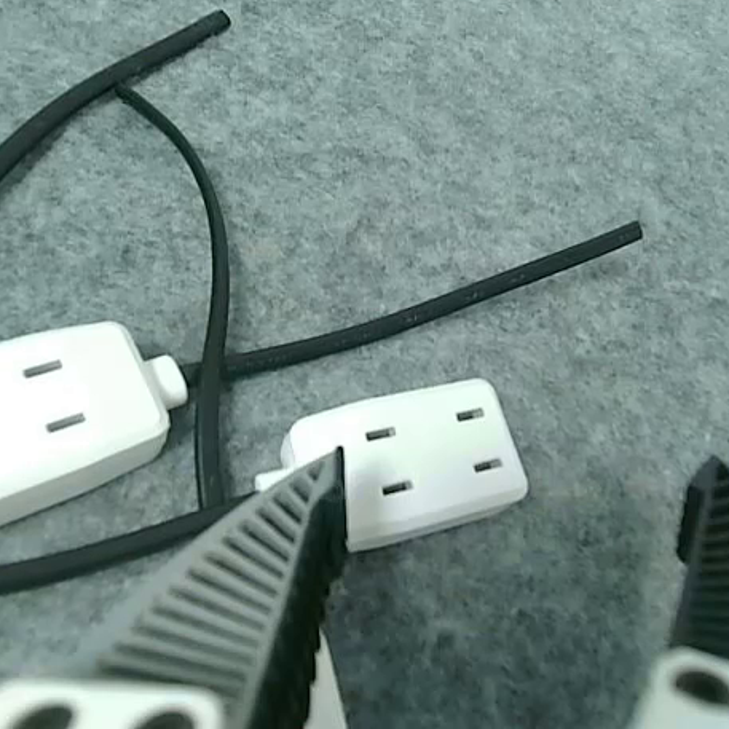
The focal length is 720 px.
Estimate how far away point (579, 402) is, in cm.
19.8
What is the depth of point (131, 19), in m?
0.207
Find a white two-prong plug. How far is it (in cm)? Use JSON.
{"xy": [29, 421], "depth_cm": 13.3}
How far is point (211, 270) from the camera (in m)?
0.180
